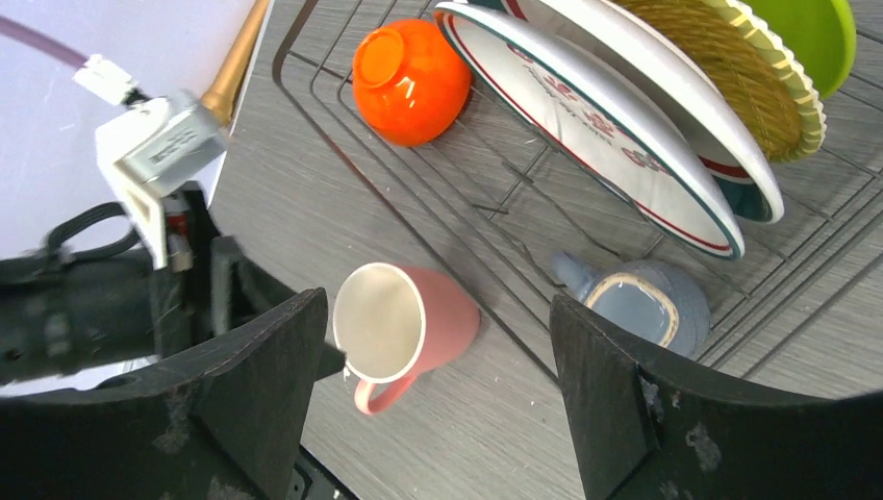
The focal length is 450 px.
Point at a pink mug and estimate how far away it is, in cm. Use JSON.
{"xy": [406, 317], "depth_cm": 37.2}
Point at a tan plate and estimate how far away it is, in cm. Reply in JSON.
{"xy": [743, 80], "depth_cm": 21.7}
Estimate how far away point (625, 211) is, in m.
0.330
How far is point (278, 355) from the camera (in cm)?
10.8
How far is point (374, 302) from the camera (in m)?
0.350
